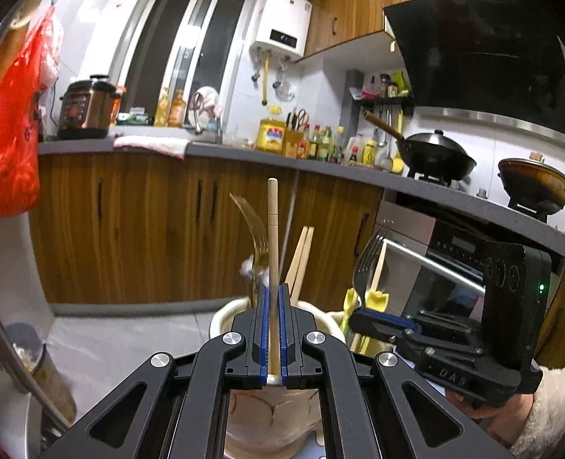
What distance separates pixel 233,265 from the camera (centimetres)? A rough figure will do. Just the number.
106
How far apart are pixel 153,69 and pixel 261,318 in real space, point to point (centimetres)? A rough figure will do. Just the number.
171
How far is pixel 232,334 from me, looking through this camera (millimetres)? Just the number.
78
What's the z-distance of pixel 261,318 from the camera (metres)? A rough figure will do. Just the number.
0.09
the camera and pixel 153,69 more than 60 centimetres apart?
Yes.
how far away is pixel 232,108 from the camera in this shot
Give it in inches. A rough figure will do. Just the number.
52
